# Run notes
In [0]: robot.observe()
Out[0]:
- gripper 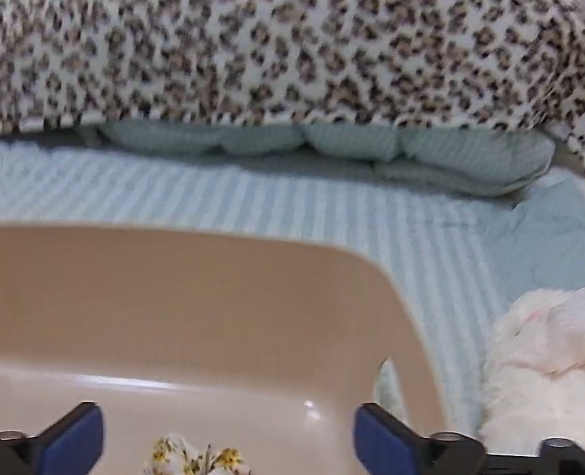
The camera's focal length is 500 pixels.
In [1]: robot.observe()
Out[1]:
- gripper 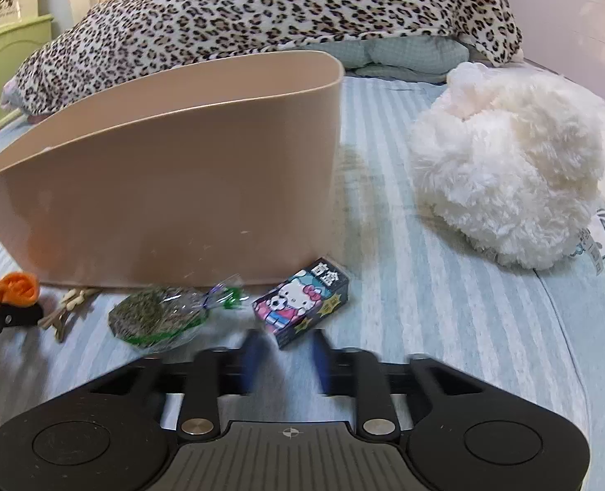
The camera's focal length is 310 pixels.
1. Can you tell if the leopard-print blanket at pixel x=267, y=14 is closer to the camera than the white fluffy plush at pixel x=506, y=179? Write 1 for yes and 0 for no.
0
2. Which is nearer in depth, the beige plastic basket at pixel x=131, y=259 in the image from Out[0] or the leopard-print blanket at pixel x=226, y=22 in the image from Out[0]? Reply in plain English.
Out of the beige plastic basket at pixel x=131, y=259 in the image from Out[0] and the leopard-print blanket at pixel x=226, y=22 in the image from Out[0], closest to the camera is the beige plastic basket.
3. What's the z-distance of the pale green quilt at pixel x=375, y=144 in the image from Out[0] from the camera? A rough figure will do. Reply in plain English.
From where the picture was taken, the pale green quilt at pixel x=375, y=144 in the image from Out[0] is about 28 inches away.
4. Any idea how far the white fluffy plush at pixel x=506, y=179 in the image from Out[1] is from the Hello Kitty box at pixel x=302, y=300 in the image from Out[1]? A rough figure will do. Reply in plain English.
Measured point to point, the white fluffy plush at pixel x=506, y=179 in the image from Out[1] and the Hello Kitty box at pixel x=302, y=300 in the image from Out[1] are 6 inches apart.
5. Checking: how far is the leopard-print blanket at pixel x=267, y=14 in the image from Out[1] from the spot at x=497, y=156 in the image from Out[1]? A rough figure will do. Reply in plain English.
The distance of the leopard-print blanket at pixel x=267, y=14 in the image from Out[1] from the spot at x=497, y=156 in the image from Out[1] is about 23 inches.
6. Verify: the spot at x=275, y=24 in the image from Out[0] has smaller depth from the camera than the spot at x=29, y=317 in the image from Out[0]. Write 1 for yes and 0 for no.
0
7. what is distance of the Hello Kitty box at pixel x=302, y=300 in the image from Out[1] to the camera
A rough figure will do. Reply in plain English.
The estimated depth of the Hello Kitty box at pixel x=302, y=300 in the image from Out[1] from the camera is 6 inches.
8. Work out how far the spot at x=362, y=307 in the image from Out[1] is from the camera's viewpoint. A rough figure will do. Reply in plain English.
The depth of the spot at x=362, y=307 in the image from Out[1] is 7 inches.
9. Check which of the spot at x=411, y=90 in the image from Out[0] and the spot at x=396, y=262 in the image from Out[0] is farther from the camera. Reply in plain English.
As for the spot at x=411, y=90 in the image from Out[0] and the spot at x=396, y=262 in the image from Out[0], the farther away is the spot at x=411, y=90 in the image from Out[0].
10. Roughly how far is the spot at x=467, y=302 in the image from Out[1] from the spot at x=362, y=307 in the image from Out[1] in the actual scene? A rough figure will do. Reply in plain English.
distance from the spot at x=467, y=302 in the image from Out[1] to the spot at x=362, y=307 in the image from Out[1] is roughly 3 inches
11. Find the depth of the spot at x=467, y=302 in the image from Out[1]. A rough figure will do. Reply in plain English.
The distance between the lens and the spot at x=467, y=302 in the image from Out[1] is 7 inches.
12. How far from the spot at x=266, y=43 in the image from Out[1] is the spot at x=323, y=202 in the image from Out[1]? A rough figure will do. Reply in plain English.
The real-world distance between the spot at x=323, y=202 in the image from Out[1] and the spot at x=266, y=43 in the image from Out[1] is approximately 23 inches.
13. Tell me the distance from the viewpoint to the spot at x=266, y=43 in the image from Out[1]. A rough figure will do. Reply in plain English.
The spot at x=266, y=43 in the image from Out[1] lies at roughly 22 inches from the camera.
